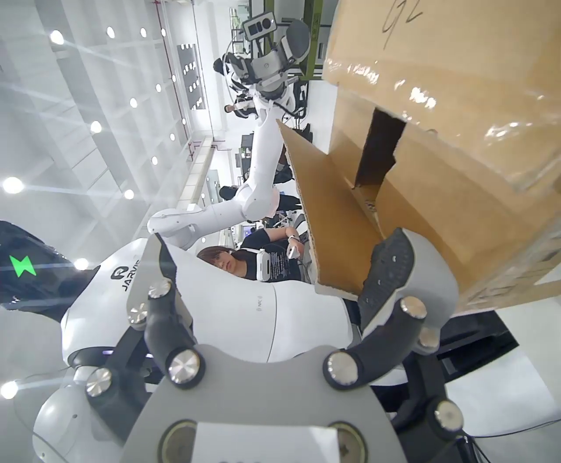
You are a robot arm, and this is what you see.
Am I right that point (129,195) is closer to the camera than point (211,224), or not? Answer yes or no.
No.
Is it the case that point (160,330) is closer to the camera than point (105,47)? Answer yes or no.
Yes.
How far apart, point to point, are point (211,224) and point (105,47), in m?
The actual distance between point (211,224) and point (105,47) is close to 5.38 m.
What distance separates point (110,225) from the camera, in m?
Point (110,225) has a depth from the camera of 3.97 m.
What's the depth of point (222,15) in this frame, in m?
The scene depth at point (222,15) is 4.80 m.
Any idea how far point (137,44) is from point (160,330), in m?
The distance of point (137,44) from point (160,330) is about 6.65 m.
